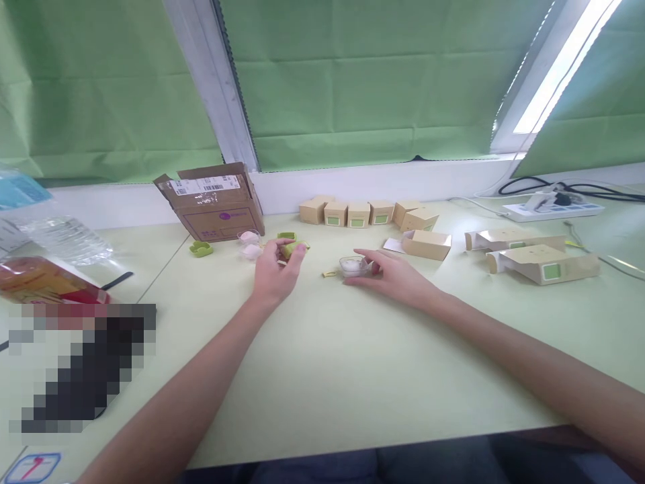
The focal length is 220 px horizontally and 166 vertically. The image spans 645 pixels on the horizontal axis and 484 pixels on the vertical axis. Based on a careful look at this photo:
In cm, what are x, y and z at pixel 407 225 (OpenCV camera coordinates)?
(19.9, -5.1, 51.7)

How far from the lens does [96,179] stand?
60.8 centimetres

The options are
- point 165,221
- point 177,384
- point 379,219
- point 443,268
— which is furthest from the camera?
point 165,221

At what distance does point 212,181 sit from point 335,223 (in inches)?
12.25

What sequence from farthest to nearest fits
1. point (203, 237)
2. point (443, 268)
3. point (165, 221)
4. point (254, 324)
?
point (165, 221) → point (203, 237) → point (443, 268) → point (254, 324)

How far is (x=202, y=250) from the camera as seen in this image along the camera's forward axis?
46.3 cm

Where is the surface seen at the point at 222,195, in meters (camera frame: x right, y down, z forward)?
(-0.209, -0.130, 0.438)

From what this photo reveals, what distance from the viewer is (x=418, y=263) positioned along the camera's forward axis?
44.7cm

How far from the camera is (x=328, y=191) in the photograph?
0.645 meters

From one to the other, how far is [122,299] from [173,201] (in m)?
0.260

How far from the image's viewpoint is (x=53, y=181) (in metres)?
0.590

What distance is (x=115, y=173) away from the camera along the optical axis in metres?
0.607

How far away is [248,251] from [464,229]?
20.34 inches

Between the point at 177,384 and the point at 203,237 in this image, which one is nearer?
the point at 177,384

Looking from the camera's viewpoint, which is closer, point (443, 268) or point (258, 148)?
point (443, 268)

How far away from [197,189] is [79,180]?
50.6cm

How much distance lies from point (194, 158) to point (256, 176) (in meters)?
0.198

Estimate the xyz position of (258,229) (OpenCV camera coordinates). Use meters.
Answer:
(-0.158, -0.042, 0.519)

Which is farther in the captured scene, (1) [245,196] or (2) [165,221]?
(2) [165,221]

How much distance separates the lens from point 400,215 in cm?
54.2

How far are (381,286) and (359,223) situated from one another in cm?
26.3

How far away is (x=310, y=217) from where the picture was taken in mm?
571

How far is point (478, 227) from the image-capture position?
0.553m
